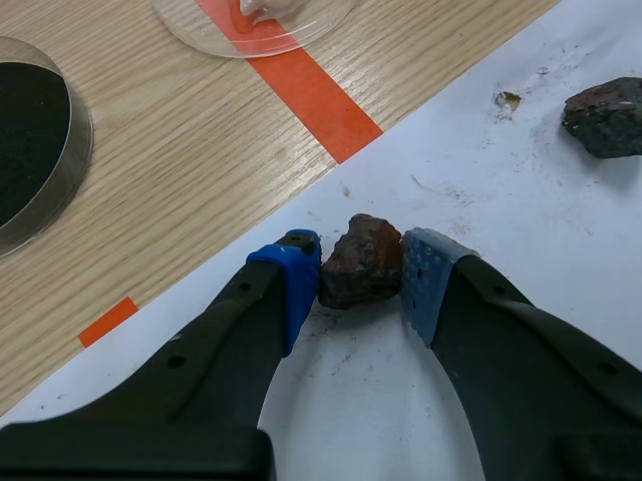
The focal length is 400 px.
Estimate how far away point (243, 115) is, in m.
0.143
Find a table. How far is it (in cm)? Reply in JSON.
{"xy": [181, 170], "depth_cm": 13.8}
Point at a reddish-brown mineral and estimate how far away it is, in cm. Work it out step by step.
Location: (364, 262)
Edges: (358, 303), (364, 213)
Size in pixels = √((364 − 358)² + (303 − 213)²) = 90 px
True size ≈ 3.0 cm
Depth = focal length × true size / size in pixels = 400 × 3.0 / 90 = 13.3 cm
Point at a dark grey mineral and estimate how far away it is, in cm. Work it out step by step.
Location: (608, 117)
Edges: (601, 84), (601, 158)
Size in pixels = 158 − 84 = 74 px
True size ≈ 2.4 cm
Depth = focal length × true size / size in pixels = 400 × 2.4 / 74 = 13.0 cm
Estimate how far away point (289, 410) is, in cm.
11.2
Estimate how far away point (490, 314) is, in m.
0.093
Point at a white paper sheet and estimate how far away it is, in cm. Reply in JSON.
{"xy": [522, 230], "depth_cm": 12.4}
